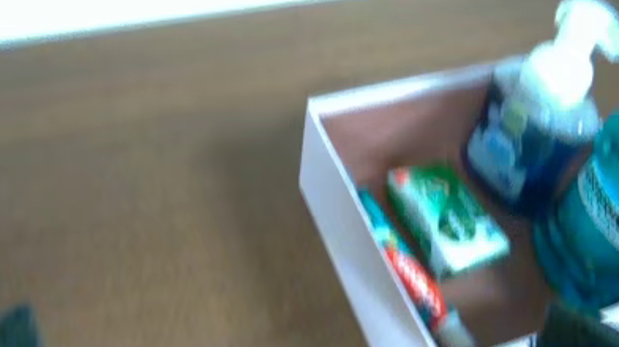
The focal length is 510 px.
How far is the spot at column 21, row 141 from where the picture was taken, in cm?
43.6 centimetres

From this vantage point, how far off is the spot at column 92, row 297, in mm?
351 millimetres

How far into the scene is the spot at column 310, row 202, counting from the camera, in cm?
40.4 centimetres

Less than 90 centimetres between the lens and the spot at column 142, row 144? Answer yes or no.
yes

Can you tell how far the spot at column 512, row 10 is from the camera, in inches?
24.2 inches

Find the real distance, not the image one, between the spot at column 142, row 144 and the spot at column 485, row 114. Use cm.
28.6 centimetres

